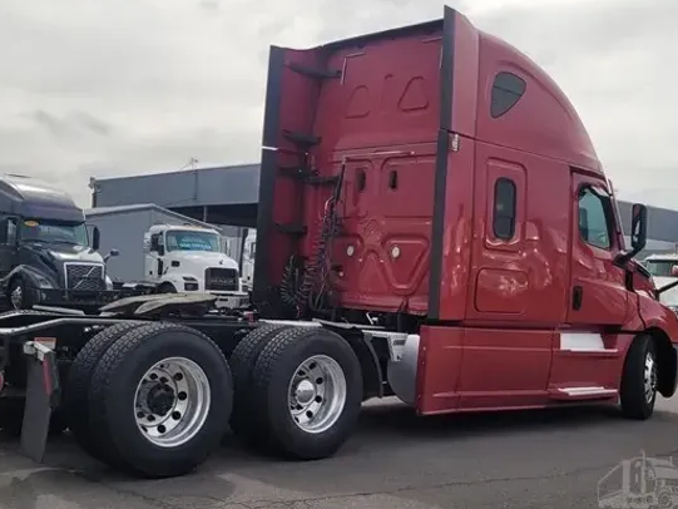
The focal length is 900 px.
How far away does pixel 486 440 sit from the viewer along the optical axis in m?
8.41

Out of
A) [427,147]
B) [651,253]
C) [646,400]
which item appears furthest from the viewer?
[651,253]

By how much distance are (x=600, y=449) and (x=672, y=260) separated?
1950cm

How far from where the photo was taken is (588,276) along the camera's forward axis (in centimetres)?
942

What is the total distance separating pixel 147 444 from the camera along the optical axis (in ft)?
19.6

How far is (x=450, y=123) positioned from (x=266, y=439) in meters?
3.13

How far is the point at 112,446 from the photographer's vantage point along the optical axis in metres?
5.85

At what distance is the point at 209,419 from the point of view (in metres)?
6.34

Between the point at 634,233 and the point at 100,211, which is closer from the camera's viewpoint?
the point at 634,233

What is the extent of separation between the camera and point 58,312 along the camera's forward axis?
7.10 meters

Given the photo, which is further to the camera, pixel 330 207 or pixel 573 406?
pixel 573 406

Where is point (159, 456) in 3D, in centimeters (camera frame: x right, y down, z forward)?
(-120, 135, 602)

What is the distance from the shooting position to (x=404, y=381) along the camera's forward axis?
7.85 m

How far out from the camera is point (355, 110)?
29.8 ft

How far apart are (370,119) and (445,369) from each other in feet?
8.69

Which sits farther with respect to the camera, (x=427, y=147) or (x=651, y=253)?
(x=651, y=253)

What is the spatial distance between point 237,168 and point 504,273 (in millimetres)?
36578

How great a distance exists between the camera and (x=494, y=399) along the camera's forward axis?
8434mm

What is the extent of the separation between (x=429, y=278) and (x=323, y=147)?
2106 mm

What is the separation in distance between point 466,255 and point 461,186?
621 mm

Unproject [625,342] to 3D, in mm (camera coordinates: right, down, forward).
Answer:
(3196, 983, 10025)

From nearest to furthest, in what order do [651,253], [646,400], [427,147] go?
[427,147] → [646,400] → [651,253]

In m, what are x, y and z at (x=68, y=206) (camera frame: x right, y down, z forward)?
(-6.87, -1.23, 22.71)
